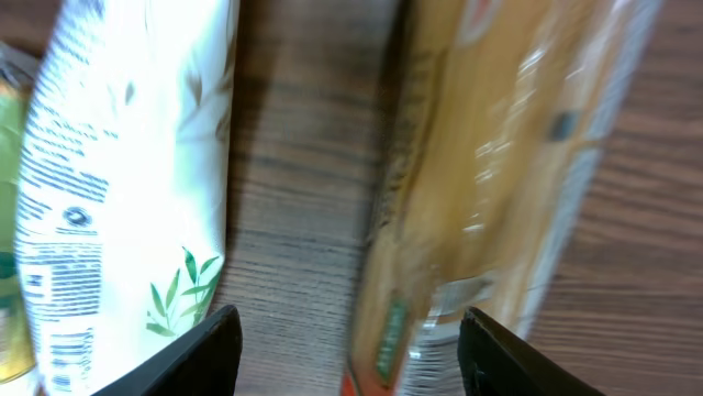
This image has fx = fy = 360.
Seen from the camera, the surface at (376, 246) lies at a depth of 0.16 m.
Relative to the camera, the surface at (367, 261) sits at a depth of 0.16 m.
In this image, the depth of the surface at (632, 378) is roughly 0.18 m.
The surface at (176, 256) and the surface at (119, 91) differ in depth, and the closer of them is the surface at (119, 91).
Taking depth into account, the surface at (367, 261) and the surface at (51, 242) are 0.12 m apart.
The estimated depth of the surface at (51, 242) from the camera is 0.12 m.
